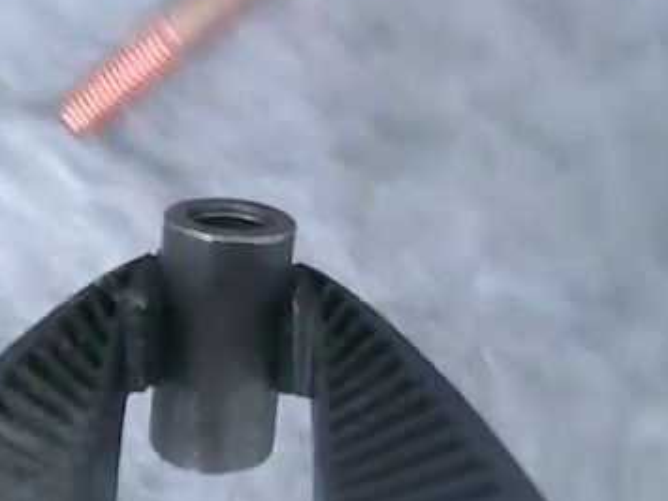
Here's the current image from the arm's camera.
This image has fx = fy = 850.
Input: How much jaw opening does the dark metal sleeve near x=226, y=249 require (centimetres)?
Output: 1.6 cm.
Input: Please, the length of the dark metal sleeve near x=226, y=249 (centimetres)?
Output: 3.8 cm.
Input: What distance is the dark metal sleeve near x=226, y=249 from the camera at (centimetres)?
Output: 11.0 cm.
